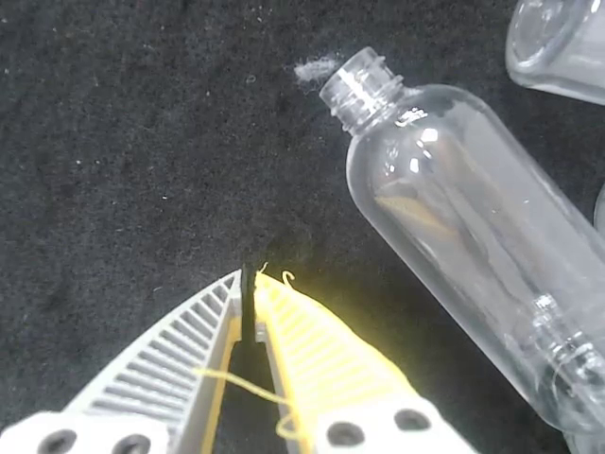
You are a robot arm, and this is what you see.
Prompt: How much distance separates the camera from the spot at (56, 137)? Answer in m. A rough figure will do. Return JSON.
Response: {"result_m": 0.15}

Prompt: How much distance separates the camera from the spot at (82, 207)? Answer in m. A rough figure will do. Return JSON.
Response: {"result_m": 0.15}

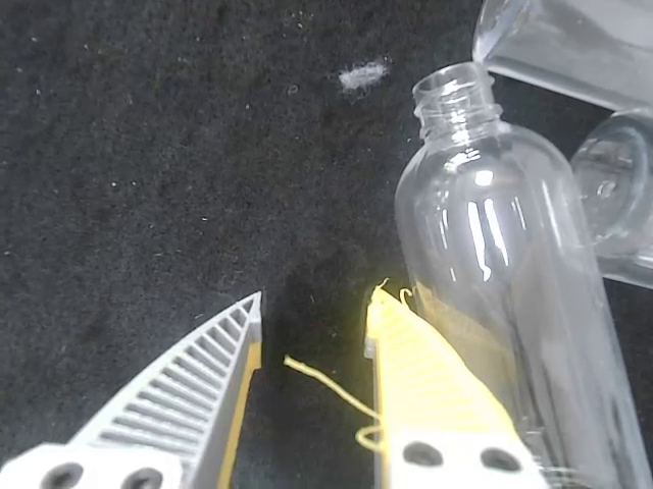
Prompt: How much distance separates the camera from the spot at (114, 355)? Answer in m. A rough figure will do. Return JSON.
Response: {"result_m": 0.15}

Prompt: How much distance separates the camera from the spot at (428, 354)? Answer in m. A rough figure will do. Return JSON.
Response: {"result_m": 0.11}

